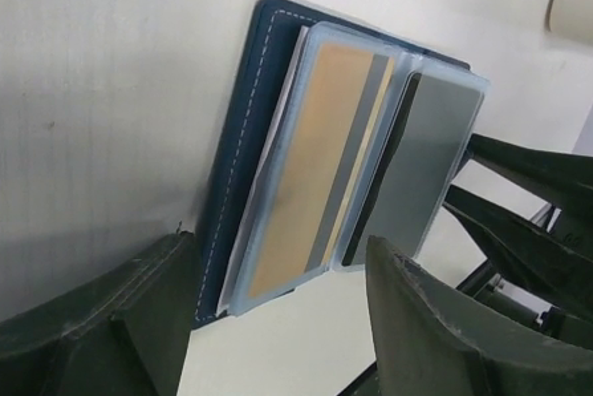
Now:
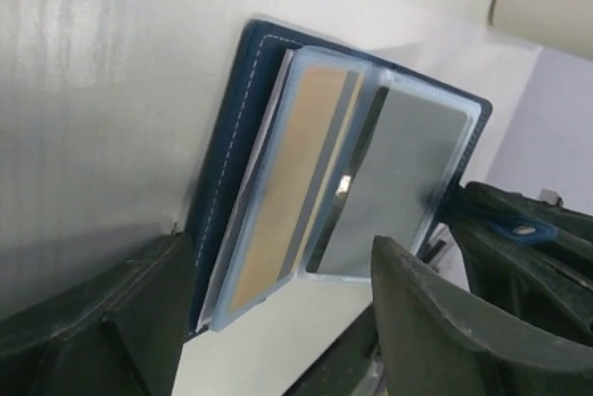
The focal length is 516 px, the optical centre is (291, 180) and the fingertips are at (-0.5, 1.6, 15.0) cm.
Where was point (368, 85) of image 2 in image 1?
[399, 72]
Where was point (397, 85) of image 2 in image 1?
[429, 71]
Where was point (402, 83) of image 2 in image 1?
[434, 68]
